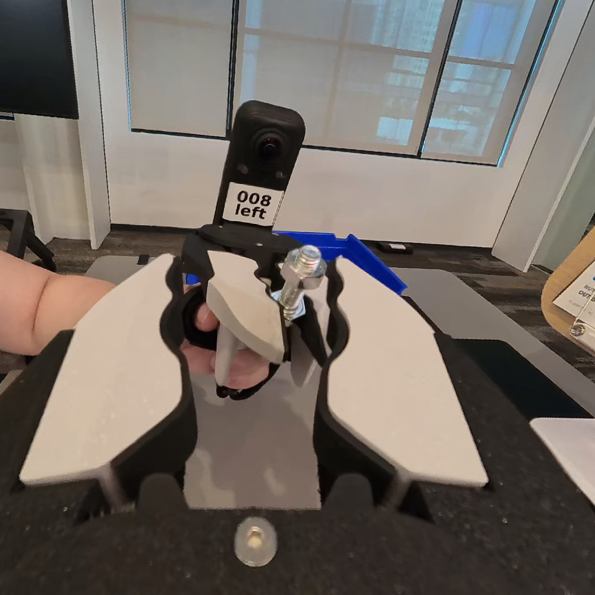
Of the bolt located at column 296, row 288 and the surface at column 511, row 522, the one with the larger depth is the bolt located at column 296, row 288.
Comparing the surface at column 346, row 216 with the surface at column 279, row 26, the nearer to the camera is the surface at column 279, row 26.
Of the surface at column 553, row 375 and the surface at column 353, row 248, the one sitting further away is the surface at column 353, row 248.
